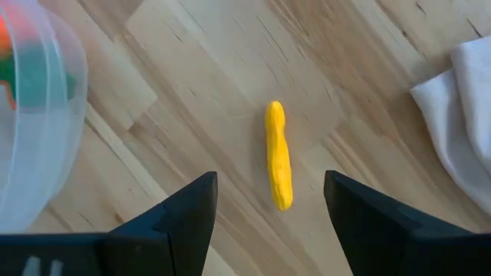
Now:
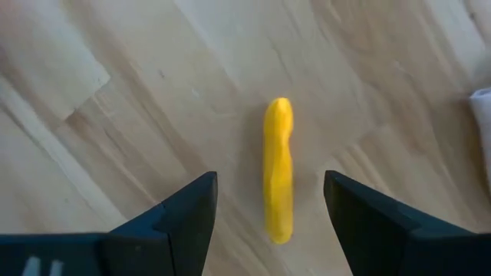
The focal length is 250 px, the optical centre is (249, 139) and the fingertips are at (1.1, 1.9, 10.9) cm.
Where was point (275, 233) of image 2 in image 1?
[279, 201]
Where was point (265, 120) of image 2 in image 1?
[265, 119]
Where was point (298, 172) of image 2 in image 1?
[293, 155]
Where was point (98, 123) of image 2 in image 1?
[150, 130]
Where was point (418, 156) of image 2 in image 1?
[383, 137]
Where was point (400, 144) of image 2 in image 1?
[367, 128]
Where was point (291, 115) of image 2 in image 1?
[282, 113]
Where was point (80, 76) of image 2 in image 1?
[138, 98]
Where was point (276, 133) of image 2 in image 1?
[274, 127]
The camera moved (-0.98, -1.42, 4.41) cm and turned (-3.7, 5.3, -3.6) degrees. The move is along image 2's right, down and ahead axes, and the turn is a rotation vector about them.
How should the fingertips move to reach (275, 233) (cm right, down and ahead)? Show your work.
In image 1: (279, 201)
Lens distortion: small
With the camera's turn undone = (279, 201) rotated by (3.7, -5.3, 3.6) degrees = (252, 185)
Shift in y = 185 - 233 = -48 px
Pixels from centre = 185 - 139 = 46 px
Depth = (focal length * move down - pixels from centre * move ahead) / shift = (250 * (-1.42) - 46 * 4.41) / (-48) = (-355 - 202.86) / (-48) = -557.86 / (-48) = 11.6 cm
Right of the camera = (x - centre x) * depth / focal length = (275 - 249) * 11.6 / 250 = 1.2 cm
Down from the camera = (y - centre y) * depth / focal length = (233 - 139) * 11.6 / 250 = 4.4 cm
Offset = (right, down, depth) - fingertips = (1.2, 4.4, 11.6) - (1.1, 1.9, 10.9) = (0.1, 2.5, 0.7) cm
Between the fingers? no
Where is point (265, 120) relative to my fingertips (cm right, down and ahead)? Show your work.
In image 1: (265, 119)
Lens distortion: small
With the camera's turn undone = (265, 119) rotated by (3.7, -5.3, 3.6) degrees = (244, 103)
Shift in x = 244 - 265 = -21 px
Pixels from centre = 244 - 249 = -5 px
Depth = (focal length * move right - pixels from centre * move ahead) / shift = (250 * (-0.98) - (-5) * 4.41) / (-21) = (-245 - (-22.05)) / (-21) = -222.95 / (-21) = 10.6 cm
Right of the camera = (x - centre x) * depth / focal length = (265 - 249) * 10.6 / 250 = 0.7 cm
Down from the camera = (y - centre y) * depth / focal length = (120 - 139) * 10.6 / 250 = -0.8 cm
Offset = (right, down, depth) - fingertips = (0.7, -0.8, 10.6) - (1.1, 1.9, 10.9) = (-0.4, -2.7, -0.3) cm
Between the fingers? no
